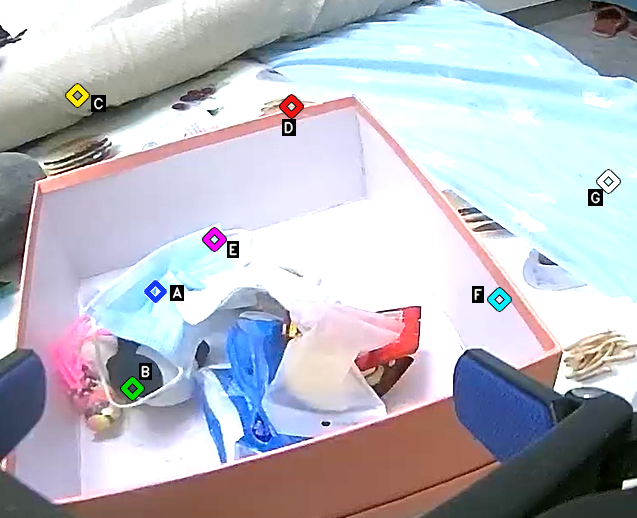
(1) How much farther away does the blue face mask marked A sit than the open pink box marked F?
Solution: 120mm
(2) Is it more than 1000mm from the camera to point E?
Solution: no
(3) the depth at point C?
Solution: 759mm
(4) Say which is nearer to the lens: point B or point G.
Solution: point B
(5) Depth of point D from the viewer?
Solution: 791mm
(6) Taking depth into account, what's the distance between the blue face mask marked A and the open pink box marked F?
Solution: 271mm
